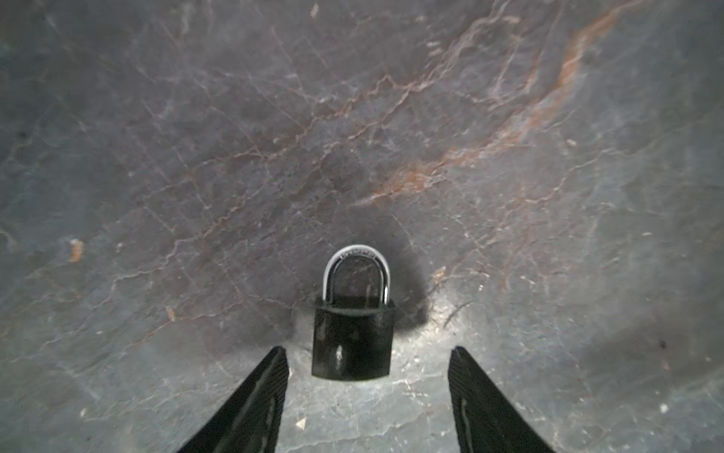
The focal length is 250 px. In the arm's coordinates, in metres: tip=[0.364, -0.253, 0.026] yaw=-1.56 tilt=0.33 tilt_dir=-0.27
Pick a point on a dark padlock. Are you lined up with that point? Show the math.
Dark padlock: pixel (351, 333)
Going straight down, the gripper lands at: (363, 357)
Gap right in the picture ≈ -0.004 m
Gap up in the picture ≈ 0.010 m
Picture right, in the arm's axes = (cos(yaw), sin(yaw)) = (cos(-1.56), sin(-1.56)) = (0.011, -1.000)
Picture up, in the arm's axes = (-sin(yaw), cos(yaw)) = (1.000, 0.011)
Move = gap right * picture right + gap up * picture up = -0.004 * (0.011, -1.000) + 0.010 * (1.000, 0.011) = (0.010, 0.004) m
Target = tip + move = (0.364, -0.253) + (0.010, 0.004) = (0.374, -0.249) m
Length of the move = sqrt(0.010^2 + 0.004^2) = 0.011 m
Lined up (within 0.02 m)? 0.011 < 0.02, so yes
